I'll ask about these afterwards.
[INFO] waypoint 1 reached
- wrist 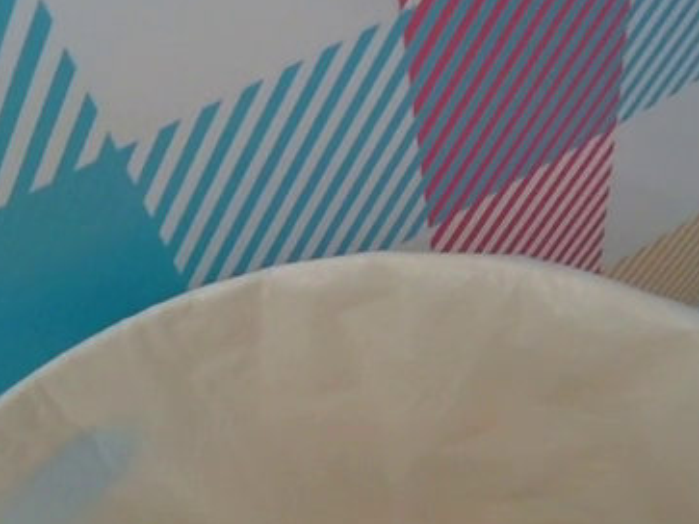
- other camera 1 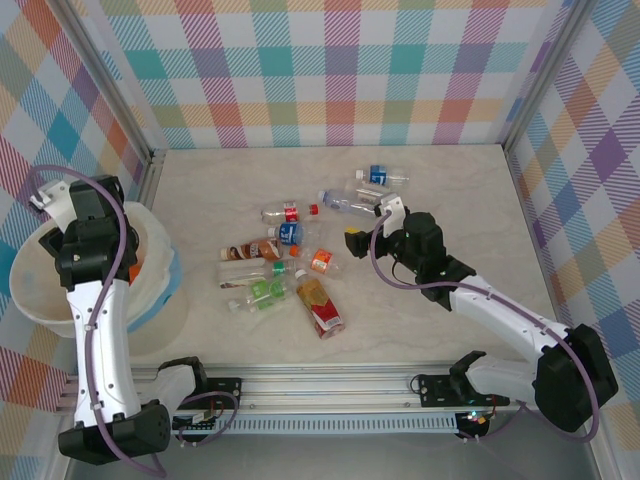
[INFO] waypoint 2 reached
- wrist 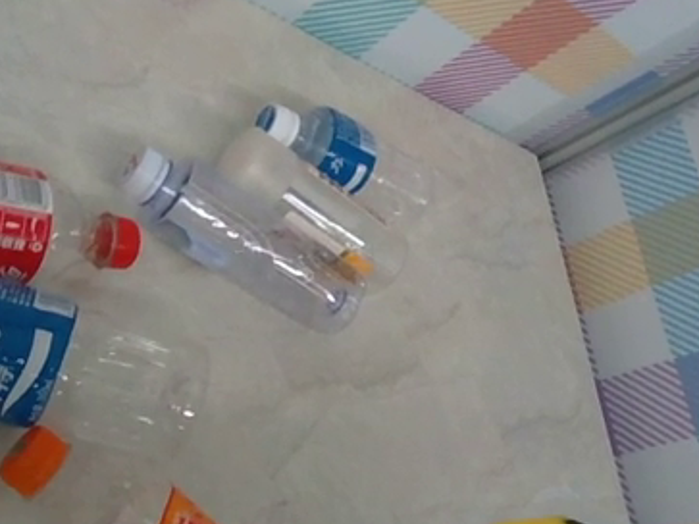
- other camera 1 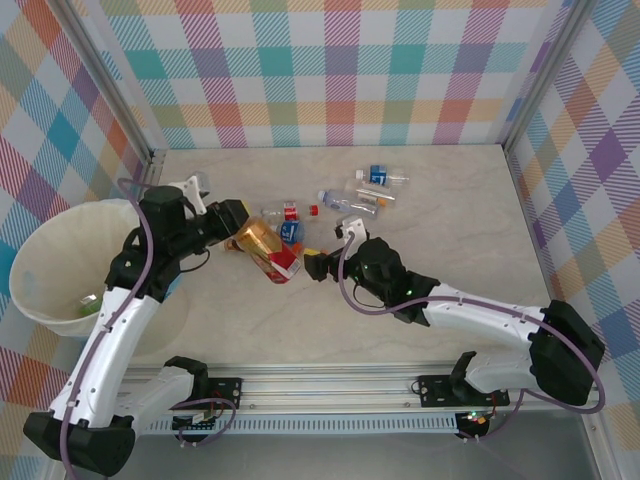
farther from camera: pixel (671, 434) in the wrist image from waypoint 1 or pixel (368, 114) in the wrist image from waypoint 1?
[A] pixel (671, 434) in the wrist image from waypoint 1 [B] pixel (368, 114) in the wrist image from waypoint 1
B
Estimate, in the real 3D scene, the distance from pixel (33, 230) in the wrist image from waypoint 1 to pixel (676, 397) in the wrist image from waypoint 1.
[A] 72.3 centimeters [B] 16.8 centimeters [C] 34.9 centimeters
B
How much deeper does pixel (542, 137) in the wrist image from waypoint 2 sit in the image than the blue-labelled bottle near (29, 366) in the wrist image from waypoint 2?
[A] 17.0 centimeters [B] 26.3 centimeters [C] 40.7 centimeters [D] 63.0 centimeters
D
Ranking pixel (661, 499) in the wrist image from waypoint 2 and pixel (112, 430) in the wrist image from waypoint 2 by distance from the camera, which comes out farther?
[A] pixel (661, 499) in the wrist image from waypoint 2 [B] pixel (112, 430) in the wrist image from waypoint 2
A
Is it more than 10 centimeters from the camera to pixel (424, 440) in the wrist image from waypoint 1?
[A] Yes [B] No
A
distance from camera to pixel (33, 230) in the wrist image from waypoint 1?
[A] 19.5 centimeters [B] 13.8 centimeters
A
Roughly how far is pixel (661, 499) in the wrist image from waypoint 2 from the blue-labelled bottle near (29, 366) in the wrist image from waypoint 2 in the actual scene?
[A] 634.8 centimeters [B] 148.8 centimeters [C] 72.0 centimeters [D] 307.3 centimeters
C
